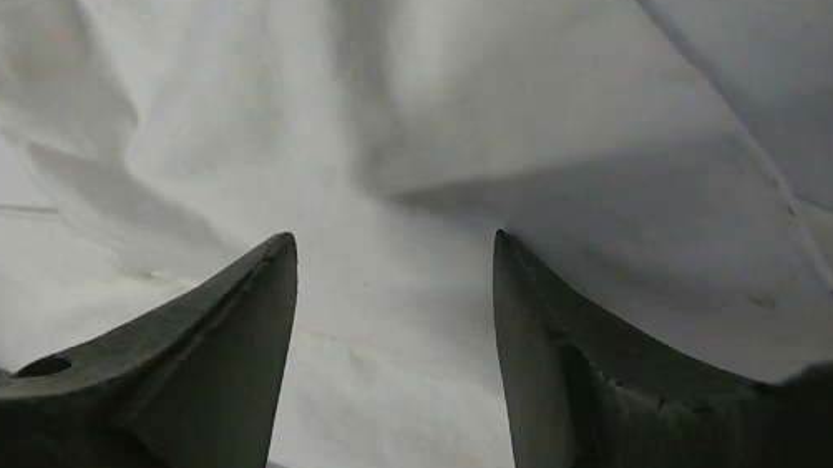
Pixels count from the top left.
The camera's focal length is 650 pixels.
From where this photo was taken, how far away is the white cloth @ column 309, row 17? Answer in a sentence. Seen from the camera, the white cloth @ column 309, row 17 lies at a depth of 6.1 in.
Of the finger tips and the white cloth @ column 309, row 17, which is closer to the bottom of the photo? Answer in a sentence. The finger tips are nearer the bottom of the photo than the white cloth @ column 309, row 17.
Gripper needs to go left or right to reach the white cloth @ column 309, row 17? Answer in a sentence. The white cloth @ column 309, row 17 is positioned to the gripper's left.
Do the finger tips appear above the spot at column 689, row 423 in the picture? Yes.
